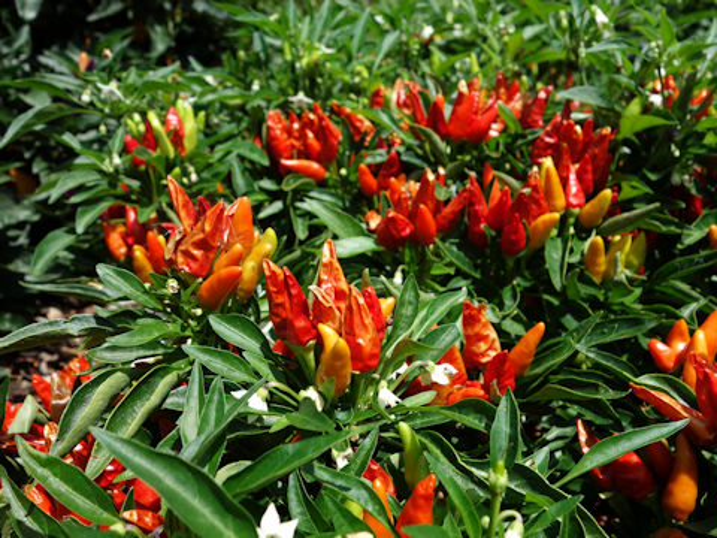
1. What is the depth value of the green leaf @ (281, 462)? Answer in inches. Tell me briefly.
Looking through the camera, the green leaf @ (281, 462) is about 14.9 inches away.
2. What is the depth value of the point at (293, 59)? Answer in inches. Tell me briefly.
Looking through the camera, the point at (293, 59) is about 30.4 inches away.
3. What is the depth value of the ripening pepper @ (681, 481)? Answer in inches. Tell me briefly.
Looking through the camera, the ripening pepper @ (681, 481) is about 18.7 inches away.
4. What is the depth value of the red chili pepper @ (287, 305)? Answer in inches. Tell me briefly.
Looking through the camera, the red chili pepper @ (287, 305) is about 17.9 inches away.
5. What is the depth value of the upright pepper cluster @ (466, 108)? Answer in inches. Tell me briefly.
Looking through the camera, the upright pepper cluster @ (466, 108) is about 24.0 inches away.
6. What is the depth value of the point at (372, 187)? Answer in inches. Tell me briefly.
Looking through the camera, the point at (372, 187) is about 25.4 inches away.
